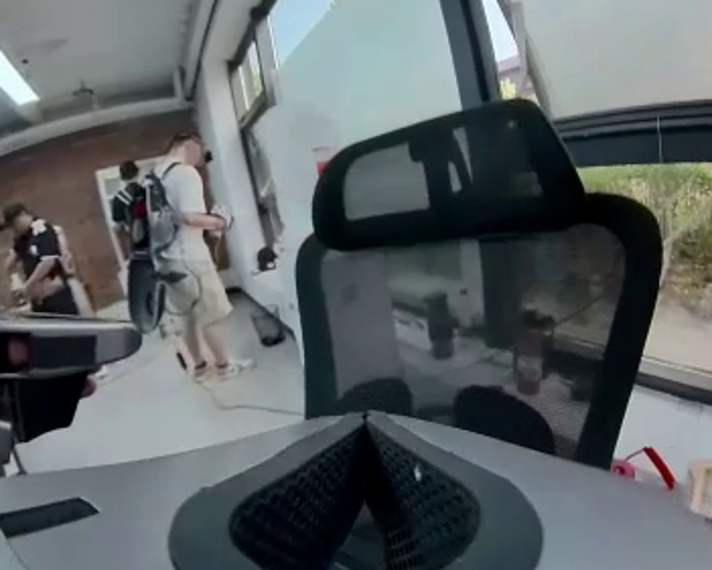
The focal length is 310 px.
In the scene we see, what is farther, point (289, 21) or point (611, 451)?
point (289, 21)

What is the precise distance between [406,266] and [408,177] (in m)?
0.127

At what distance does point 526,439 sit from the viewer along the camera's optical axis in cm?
31.7

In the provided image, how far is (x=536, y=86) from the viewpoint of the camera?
84.2cm

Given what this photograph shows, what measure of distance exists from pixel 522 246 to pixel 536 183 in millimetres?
78

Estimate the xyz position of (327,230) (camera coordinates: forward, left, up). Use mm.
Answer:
(445, 42, 81)

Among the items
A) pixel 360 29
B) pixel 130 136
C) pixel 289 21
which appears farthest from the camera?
pixel 130 136

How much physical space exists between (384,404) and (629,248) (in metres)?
0.370

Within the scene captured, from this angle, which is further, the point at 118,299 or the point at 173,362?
the point at 118,299

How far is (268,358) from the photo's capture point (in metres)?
2.232

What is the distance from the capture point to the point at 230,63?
8.294 feet

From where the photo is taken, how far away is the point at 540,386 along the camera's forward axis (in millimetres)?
319

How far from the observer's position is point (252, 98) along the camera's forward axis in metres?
2.479

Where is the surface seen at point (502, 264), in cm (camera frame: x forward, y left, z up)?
(35.9, -18.3, 2.4)

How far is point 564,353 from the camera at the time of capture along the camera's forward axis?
1.011ft

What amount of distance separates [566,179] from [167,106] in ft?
13.487

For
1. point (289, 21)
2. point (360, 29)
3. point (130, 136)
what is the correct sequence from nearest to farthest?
point (360, 29)
point (289, 21)
point (130, 136)

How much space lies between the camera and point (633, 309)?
26.3cm

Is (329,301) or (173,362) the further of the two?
(173,362)

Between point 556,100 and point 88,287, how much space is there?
14.751 ft

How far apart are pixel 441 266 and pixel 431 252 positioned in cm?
2.5

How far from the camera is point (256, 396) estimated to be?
72.04 inches

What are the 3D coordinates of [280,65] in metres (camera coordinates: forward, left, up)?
(1.811, 0.535, 1.526)
